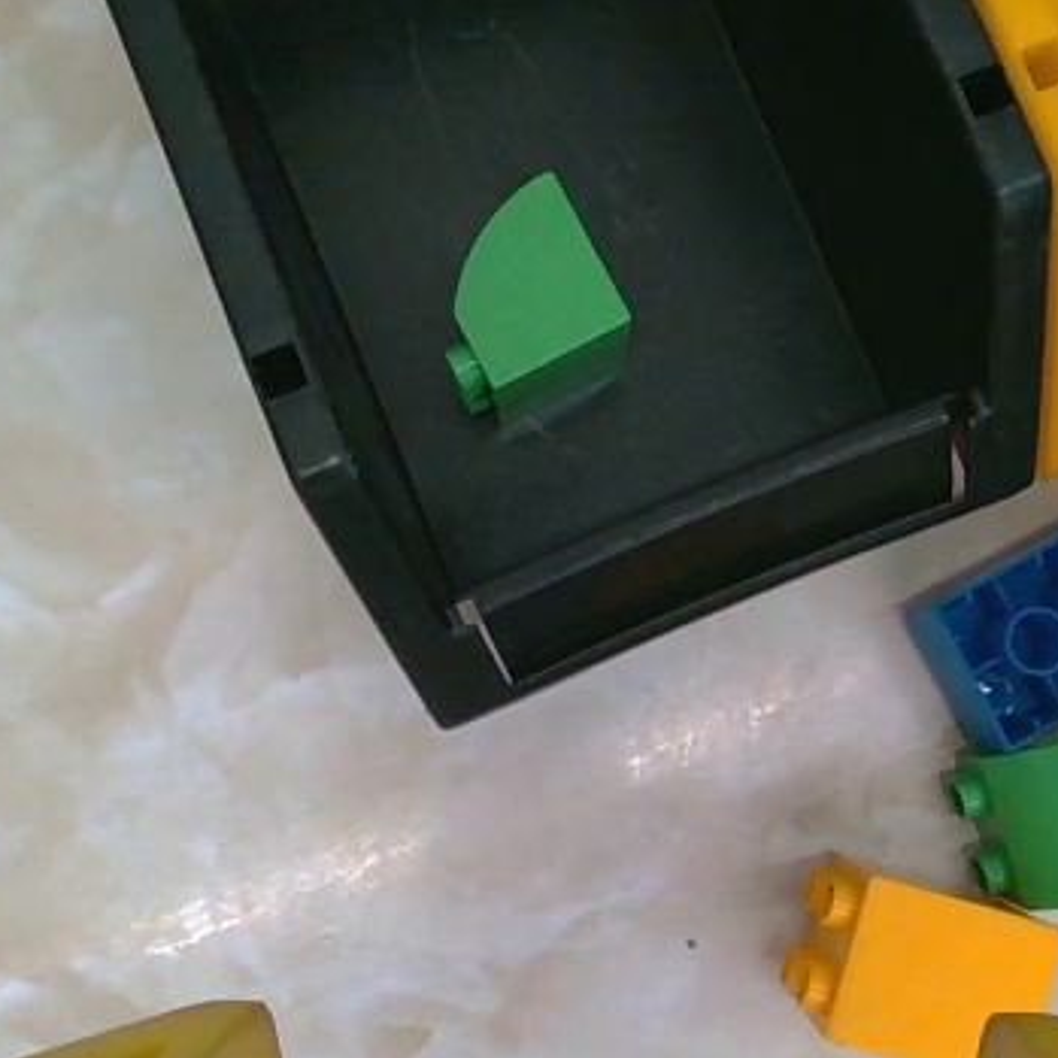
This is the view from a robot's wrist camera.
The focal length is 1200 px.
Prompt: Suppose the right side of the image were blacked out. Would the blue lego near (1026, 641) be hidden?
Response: yes

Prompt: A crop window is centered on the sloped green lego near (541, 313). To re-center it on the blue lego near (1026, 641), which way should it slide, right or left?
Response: right

